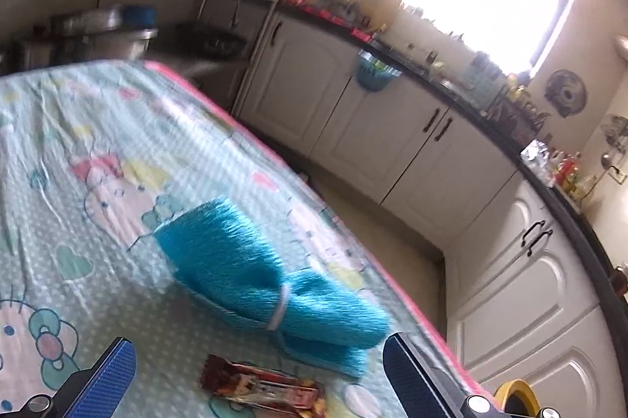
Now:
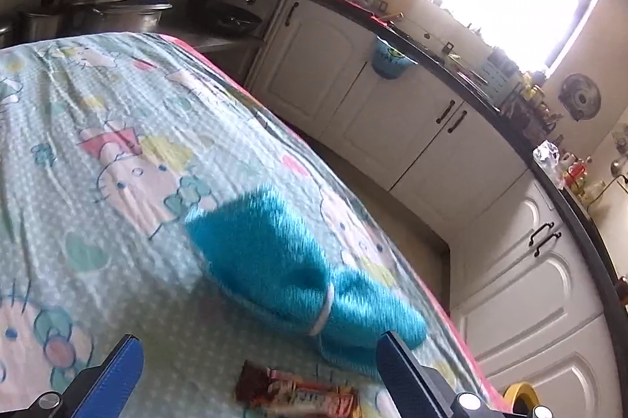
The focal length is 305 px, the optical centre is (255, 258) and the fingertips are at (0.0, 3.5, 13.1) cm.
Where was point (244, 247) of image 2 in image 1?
[202, 252]
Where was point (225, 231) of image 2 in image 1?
[185, 239]
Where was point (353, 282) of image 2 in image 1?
[311, 282]
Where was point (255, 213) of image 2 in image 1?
[210, 221]
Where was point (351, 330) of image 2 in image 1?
[307, 325]
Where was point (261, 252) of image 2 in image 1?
[218, 256]
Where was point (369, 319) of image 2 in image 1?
[324, 315]
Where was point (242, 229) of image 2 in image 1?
[199, 236]
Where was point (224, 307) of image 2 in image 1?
[193, 308]
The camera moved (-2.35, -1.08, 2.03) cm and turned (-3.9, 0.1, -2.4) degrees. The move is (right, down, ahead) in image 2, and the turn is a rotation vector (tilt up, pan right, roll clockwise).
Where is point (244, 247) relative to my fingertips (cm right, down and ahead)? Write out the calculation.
Match in image 1: (202, 252)
Lens distortion: small
With the camera's turn undone = (202, 252) rotated by (3.9, -0.1, 2.4) degrees = (202, 229)
Shift in x = 202 − 244 = -42 px
Pixels from centre = 202 − 255 = -53 px
Depth = (focal length × move right − pixels from centre × move ahead) ÷ shift = (305 × (-2.35) − (-53) × 2.03) ÷ (-42) = (-716.75 − (-107.59)) ÷ (-42) = -609.16 ÷ (-42) = 14.5 cm
Right of the camera = (x − centre x) × depth ÷ focal length = (244 − 255) × 14.5 ÷ 305 = -0.5 cm
Down from the camera = (y − centre y) × depth ÷ focal length = (247 − 258) × 14.5 ÷ 305 = -0.5 cm
From the fingertips = (right, down, depth) − fingertips = (-0.5, -0.5, 14.5) − (0.0, 3.5, 13.1) = (-0.5, -4.0, 1.4) cm
Between the fingers? no
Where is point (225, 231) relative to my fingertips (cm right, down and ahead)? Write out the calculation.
Match in image 1: (185, 239)
Lens distortion: small
With the camera's turn undone = (185, 239) rotated by (3.9, -0.1, 2.4) degrees = (185, 215)
Shift in x = 185 − 225 = -40 px
Pixels from centre = 185 − 255 = -70 px
Depth = (focal length × move right − pixels from centre × move ahead) ÷ shift = (305 × (-2.35) − (-70) × 2.03) ÷ (-40) = (-716.75 − (-142.1)) ÷ (-40) = -574.65 ÷ (-40) = 14.4 cm
Right of the camera = (x − centre x) × depth ÷ focal length = (225 − 255) × 14.4 ÷ 305 = -1.4 cm
Down from the camera = (y − centre y) × depth ÷ focal length = (231 − 258) × 14.4 ÷ 305 = -1.3 cm
From the fingertips = (right, down, depth) − fingertips = (-1.4, -1.3, 14.4) − (0.0, 3.5, 13.1) = (-1.4, -4.8, 1.3) cm
Between the fingers? no
